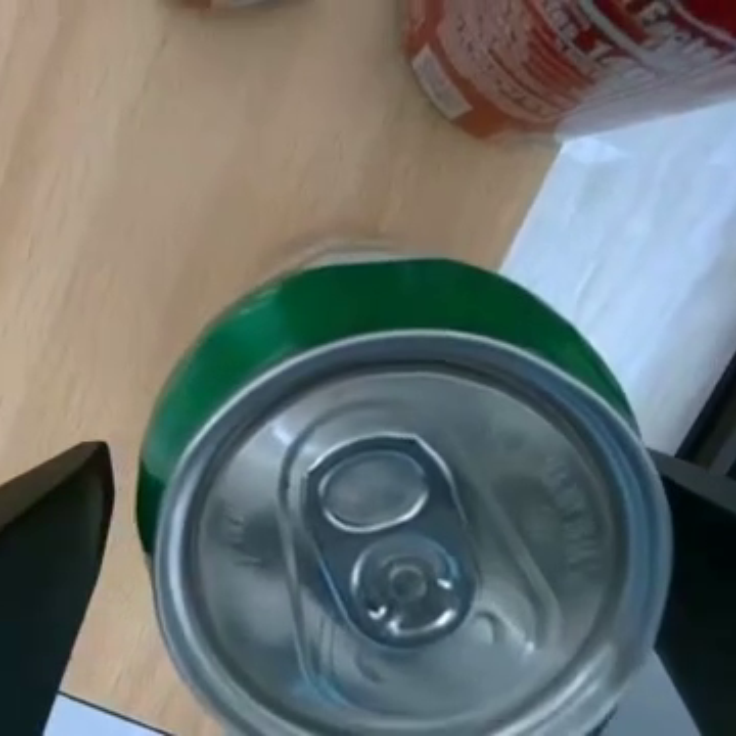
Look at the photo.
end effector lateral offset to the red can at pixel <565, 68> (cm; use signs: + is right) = 3.6
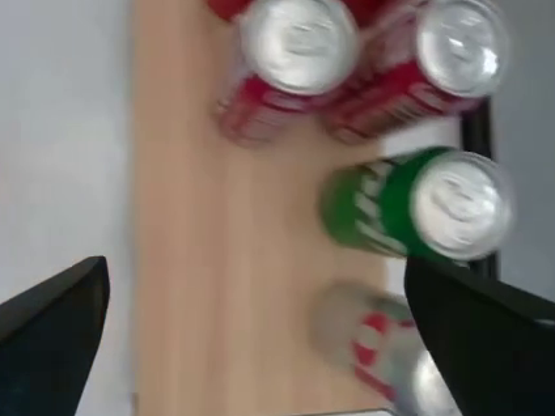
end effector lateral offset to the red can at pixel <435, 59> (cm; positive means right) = 10.7
